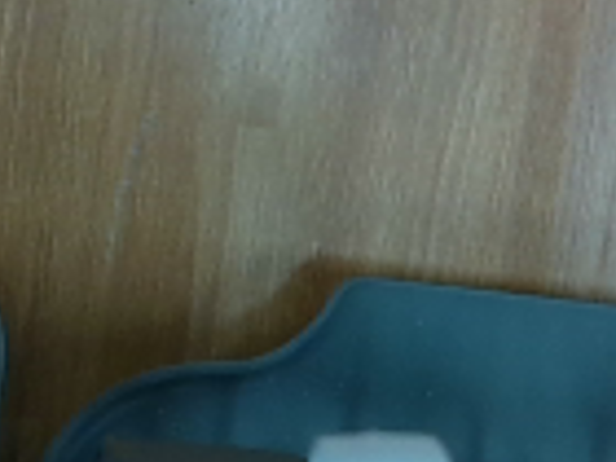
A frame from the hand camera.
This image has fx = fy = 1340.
How far from the camera would you say pixel (556,191) is (centimeters)? Digits only.
Answer:
34.2
Give me the depth of pixel (28,151). I need it in centimeters. Digits only.
Answer:
31.8
From this vantage point, how far off is pixel (68,429) (centimeters)? Digits only.
Answer:
30.1
Pixel (517,143) — depth (centimeters)? Digits only.
Answer:
33.8
